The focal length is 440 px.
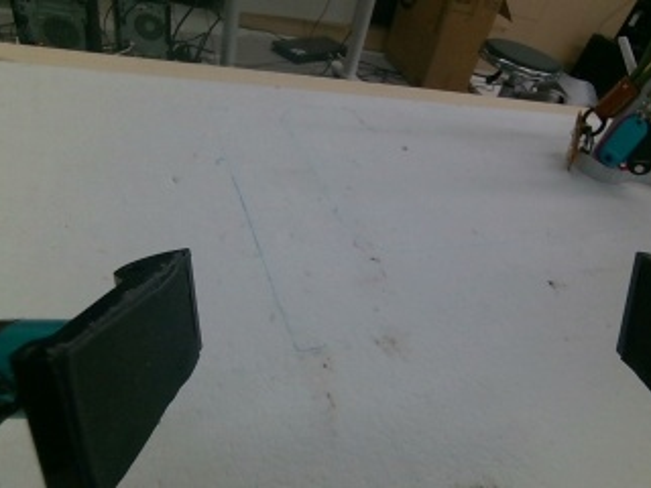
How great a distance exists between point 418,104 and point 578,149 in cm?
16.1

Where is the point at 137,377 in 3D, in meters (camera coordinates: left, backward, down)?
(0.028, -0.068, 0.020)

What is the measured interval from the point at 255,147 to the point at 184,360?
24.0 centimetres

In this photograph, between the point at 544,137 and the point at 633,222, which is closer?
the point at 633,222

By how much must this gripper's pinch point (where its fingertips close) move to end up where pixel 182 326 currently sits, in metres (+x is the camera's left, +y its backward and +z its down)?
(0.045, 0.033, 0.007)

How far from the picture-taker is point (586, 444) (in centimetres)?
18.4

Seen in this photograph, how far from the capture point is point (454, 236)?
0.278 m

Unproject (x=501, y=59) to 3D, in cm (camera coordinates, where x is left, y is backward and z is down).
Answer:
(-63.5, -153.8, -66.5)

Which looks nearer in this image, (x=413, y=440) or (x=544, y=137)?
(x=413, y=440)

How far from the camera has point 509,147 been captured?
0.406m

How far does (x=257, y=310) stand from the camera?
20.4cm

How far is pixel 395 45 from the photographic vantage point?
2505mm

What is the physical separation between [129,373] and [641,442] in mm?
226

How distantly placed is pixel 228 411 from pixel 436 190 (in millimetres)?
215

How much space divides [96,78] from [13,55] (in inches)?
3.34

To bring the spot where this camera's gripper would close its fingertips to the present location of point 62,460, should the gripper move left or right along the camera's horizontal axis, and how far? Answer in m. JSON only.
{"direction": "left", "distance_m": 0.052}

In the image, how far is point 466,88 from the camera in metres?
2.263

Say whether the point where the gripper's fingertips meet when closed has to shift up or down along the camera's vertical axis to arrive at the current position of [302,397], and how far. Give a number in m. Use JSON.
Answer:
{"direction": "down", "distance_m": 0.053}

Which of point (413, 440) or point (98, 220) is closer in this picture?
point (413, 440)

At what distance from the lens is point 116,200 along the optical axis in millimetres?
238

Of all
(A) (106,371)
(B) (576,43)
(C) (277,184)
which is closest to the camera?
(A) (106,371)

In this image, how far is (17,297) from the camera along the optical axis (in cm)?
18.4

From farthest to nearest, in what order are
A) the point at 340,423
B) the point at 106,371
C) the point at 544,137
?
the point at 544,137 → the point at 340,423 → the point at 106,371

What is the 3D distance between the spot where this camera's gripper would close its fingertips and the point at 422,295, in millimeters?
126

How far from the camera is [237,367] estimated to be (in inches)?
7.11

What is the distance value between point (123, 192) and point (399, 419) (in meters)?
0.181

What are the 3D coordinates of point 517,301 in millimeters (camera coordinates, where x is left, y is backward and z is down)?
(-110, -245, 33)
